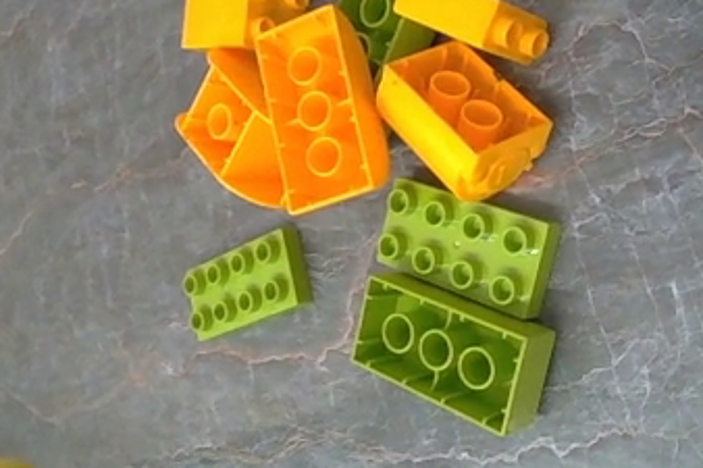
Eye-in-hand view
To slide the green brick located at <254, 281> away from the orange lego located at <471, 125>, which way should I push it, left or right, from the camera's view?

Left.

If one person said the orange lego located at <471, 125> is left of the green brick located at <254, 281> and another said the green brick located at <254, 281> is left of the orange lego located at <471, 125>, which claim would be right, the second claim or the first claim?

The second claim.

